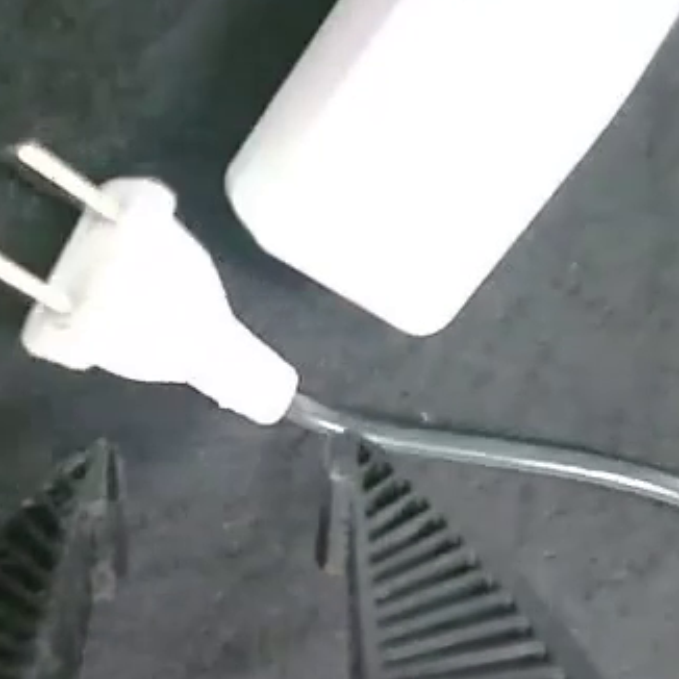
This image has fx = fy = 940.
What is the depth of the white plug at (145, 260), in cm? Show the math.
Physical size ≈ 2.4 cm
Endpoints: (112, 372), (167, 188)
Size in pixels = √((167 − 112)² + (372 − 188)²) = 192 px
Distance from the camera = focal length × physical size / size in pixels = 940 × 2.4 / 192 = 11.8 cm
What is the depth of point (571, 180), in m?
0.131
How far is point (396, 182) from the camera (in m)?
0.110
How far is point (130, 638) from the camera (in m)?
0.158
